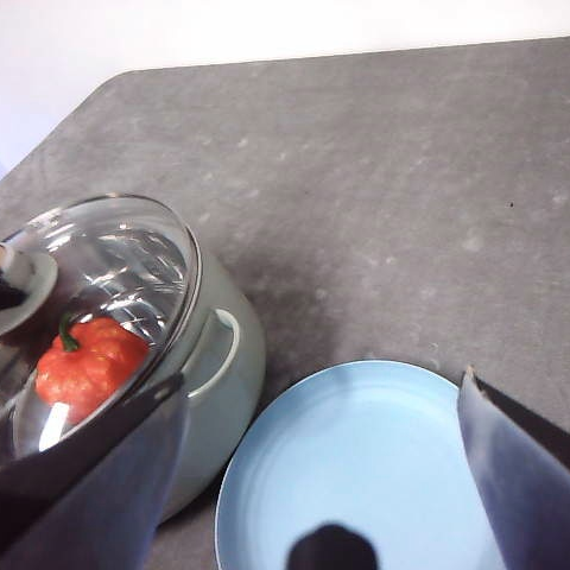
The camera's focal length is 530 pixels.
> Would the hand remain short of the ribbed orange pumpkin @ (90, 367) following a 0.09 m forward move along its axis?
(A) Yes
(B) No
A
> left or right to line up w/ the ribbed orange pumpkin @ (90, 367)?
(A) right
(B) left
B
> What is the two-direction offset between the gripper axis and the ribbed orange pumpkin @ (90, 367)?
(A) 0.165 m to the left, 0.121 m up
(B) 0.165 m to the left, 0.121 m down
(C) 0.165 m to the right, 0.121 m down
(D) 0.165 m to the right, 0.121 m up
B
